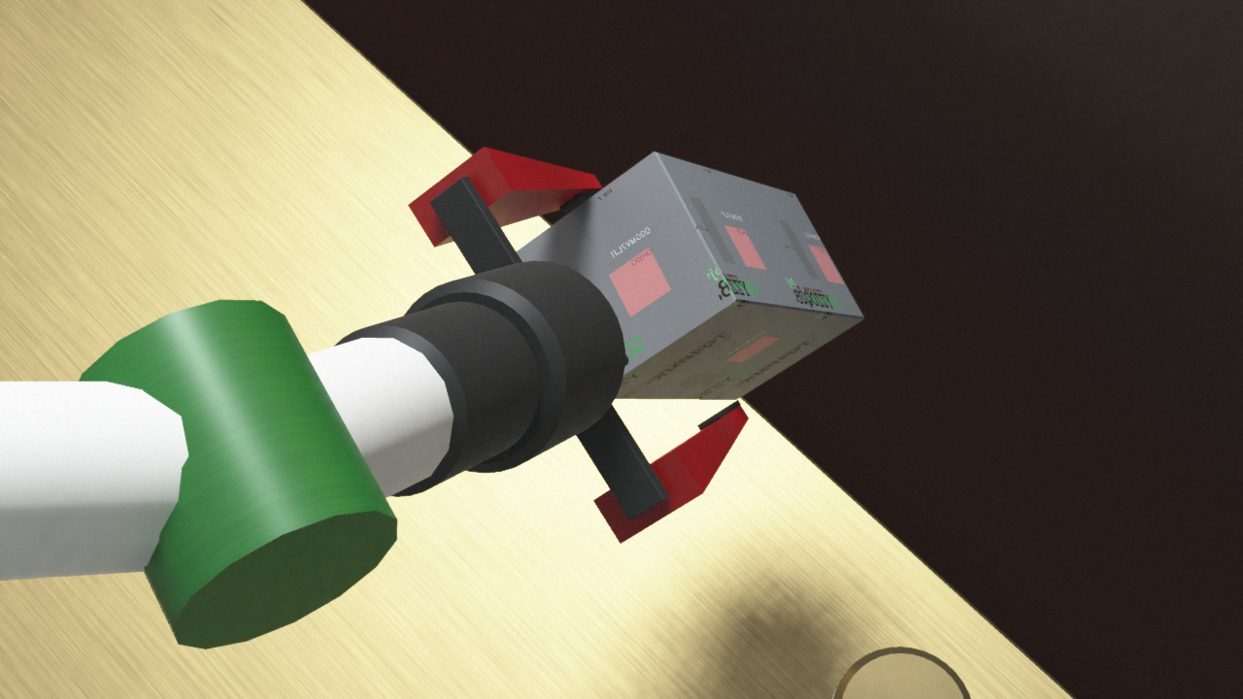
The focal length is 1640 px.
- How far from the camera would you say the box at (702, 278) is, in m? Reply in plain English.
- I'd say 0.612 meters.
- Pixel (911, 637) nearer to the lens than pixel (804, 353)?
- no
- How far back from the lens is pixel (121, 94), in m? Reply in plain English.
- Estimated at 1.051 meters.
- How much depth separates pixel (534, 447) from pixel (635, 251), in m? Reply in plain English.
- 0.136 meters farther.
- What is the depth value of pixel (923, 215), in m? Reply in plain English.
- 1.066 meters.
- I need to know if pixel (262, 312) is closer than 0.2 meters to the camera.
- no
